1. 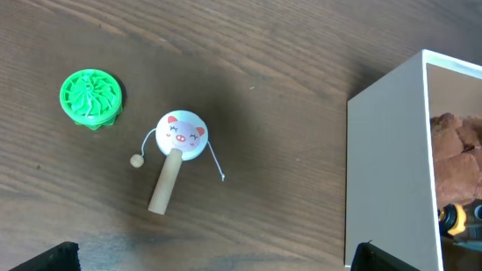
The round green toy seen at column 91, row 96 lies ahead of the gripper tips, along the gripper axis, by 17.3 centimetres.
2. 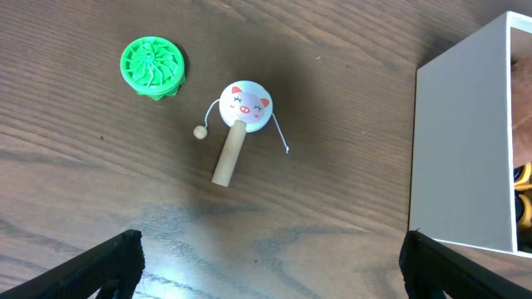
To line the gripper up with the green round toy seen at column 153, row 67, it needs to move 9.6 centimetres left.
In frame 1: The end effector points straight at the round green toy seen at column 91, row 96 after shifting 10.4 centimetres left and 1.1 centimetres up.
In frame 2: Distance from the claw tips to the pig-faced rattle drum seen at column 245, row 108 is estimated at 17.2 centimetres.
